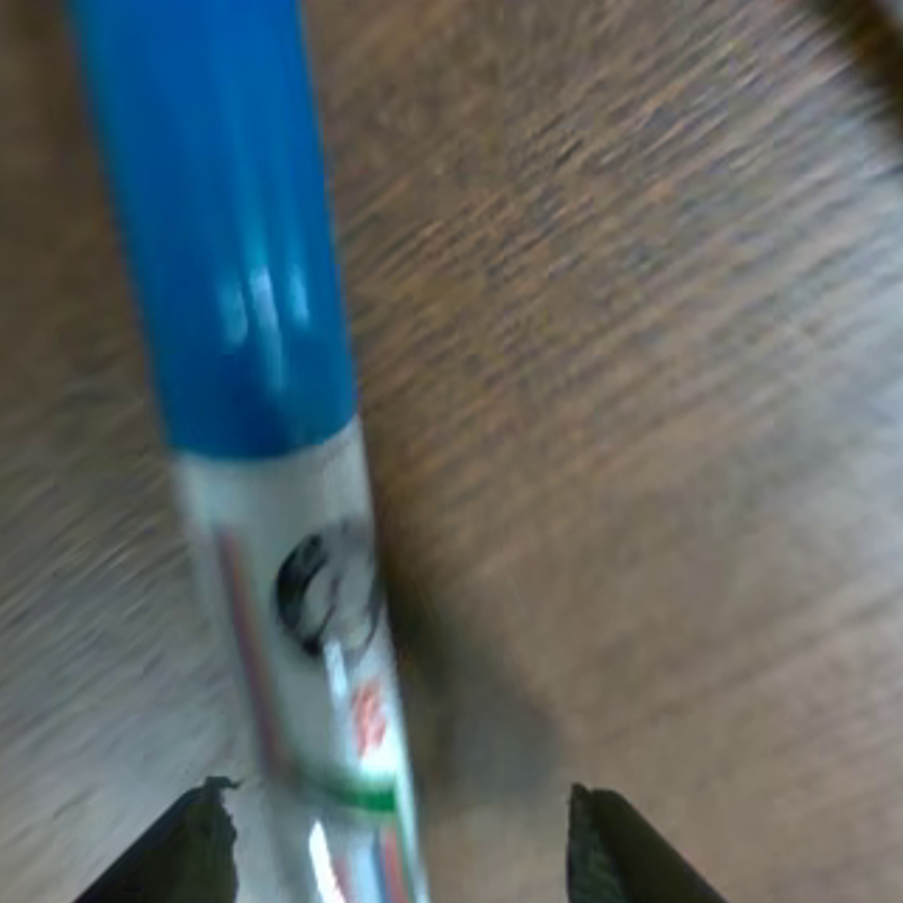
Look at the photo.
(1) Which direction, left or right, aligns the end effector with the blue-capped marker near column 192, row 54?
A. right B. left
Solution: B
